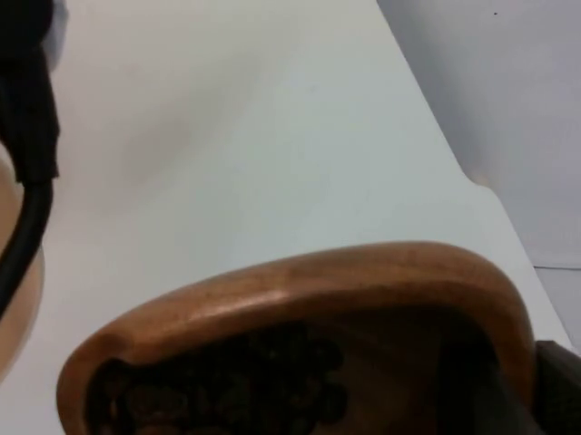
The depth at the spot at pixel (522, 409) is nine centimetres.
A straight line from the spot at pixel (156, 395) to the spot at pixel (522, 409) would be seven centimetres long.
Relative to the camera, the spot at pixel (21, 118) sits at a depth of ten centimetres.
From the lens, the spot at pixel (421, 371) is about thirteen centimetres away.
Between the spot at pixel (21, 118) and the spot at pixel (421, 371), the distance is ten centimetres.
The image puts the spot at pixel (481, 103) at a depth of fifty-two centimetres.
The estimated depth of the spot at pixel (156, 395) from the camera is twelve centimetres.
